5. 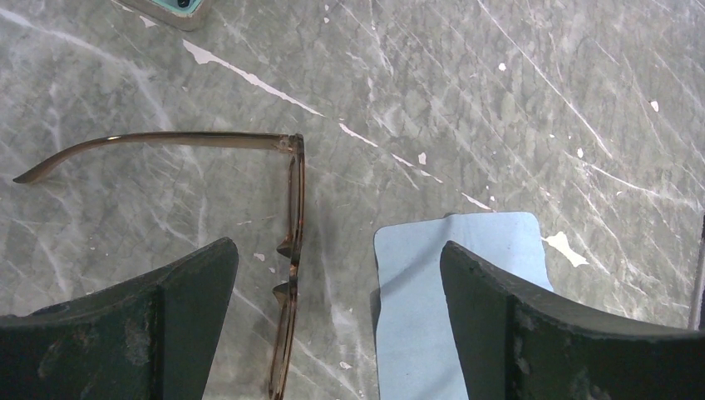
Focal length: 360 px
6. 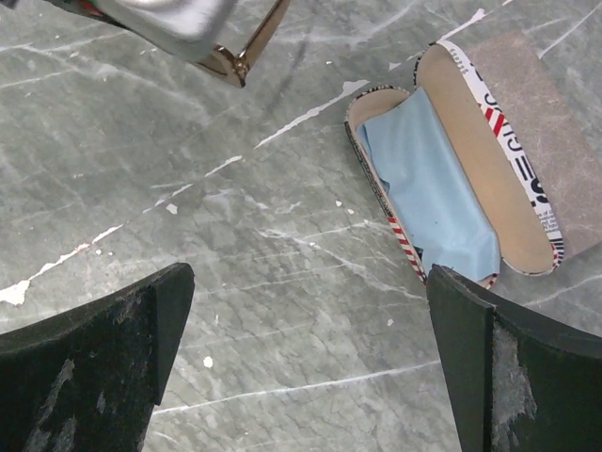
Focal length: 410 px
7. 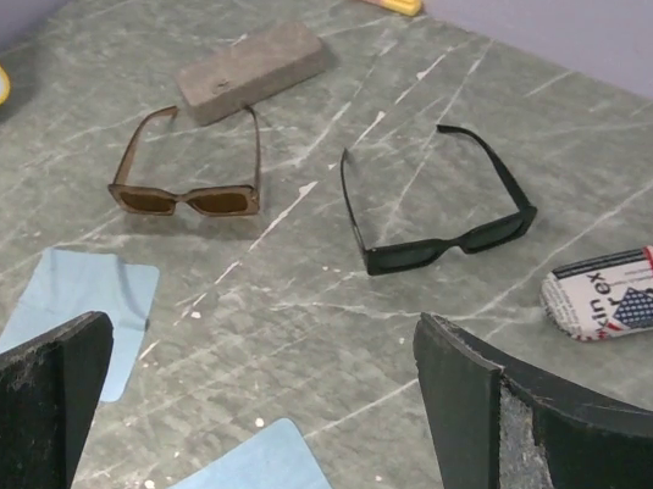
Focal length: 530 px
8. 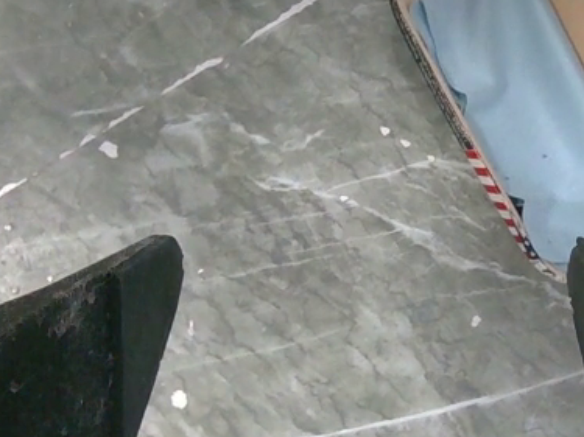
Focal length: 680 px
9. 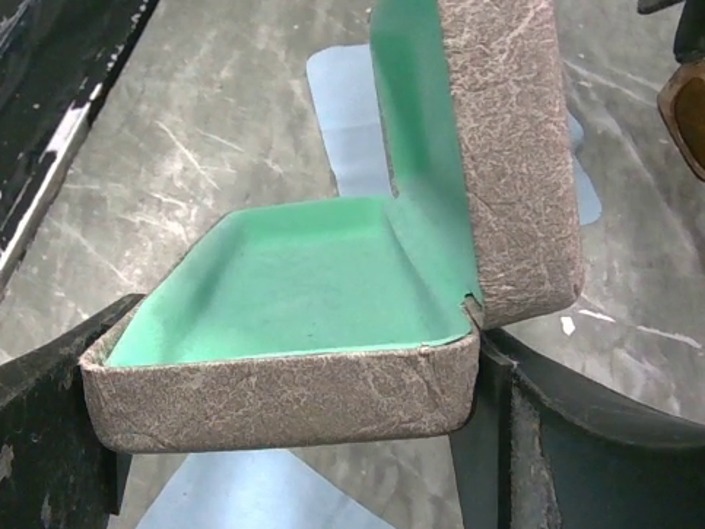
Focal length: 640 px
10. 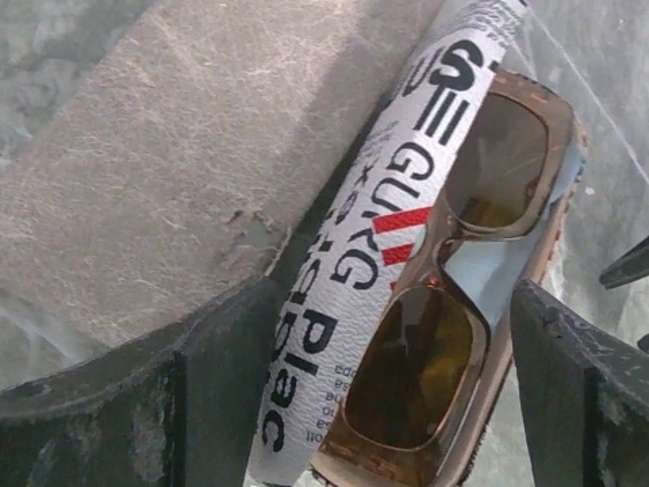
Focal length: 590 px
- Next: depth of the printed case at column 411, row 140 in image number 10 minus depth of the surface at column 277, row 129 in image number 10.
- about -24 mm
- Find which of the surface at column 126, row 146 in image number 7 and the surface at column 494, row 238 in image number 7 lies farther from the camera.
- the surface at column 126, row 146 in image number 7
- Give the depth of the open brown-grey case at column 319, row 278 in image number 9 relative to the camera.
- about 175 mm
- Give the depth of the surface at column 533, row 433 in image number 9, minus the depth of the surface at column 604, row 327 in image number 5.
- 30 mm
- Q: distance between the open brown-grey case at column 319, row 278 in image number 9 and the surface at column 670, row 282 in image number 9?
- about 217 mm
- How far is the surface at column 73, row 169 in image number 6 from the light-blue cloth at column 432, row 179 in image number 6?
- about 262 mm
